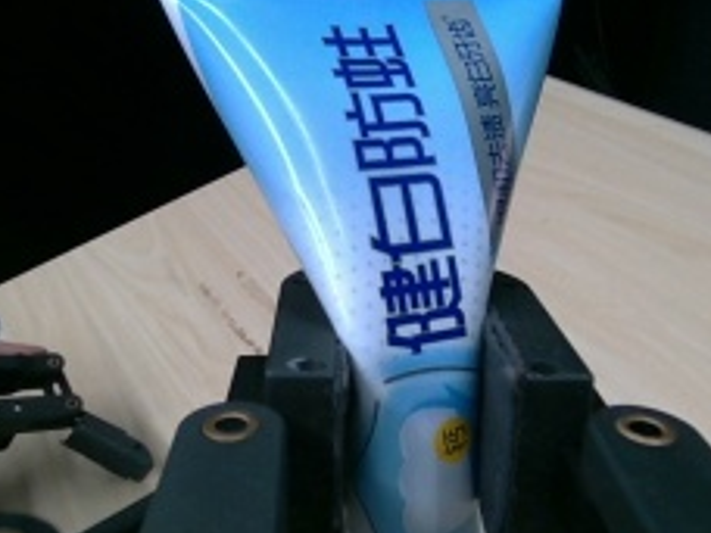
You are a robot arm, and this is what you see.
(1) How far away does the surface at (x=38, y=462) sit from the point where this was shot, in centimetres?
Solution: 34.4
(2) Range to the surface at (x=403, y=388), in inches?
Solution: 3.2
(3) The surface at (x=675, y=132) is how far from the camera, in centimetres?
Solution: 47.5
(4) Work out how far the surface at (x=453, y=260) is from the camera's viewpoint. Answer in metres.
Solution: 0.084
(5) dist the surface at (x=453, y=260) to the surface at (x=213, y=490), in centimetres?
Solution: 4.0
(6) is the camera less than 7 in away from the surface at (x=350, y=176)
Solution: yes
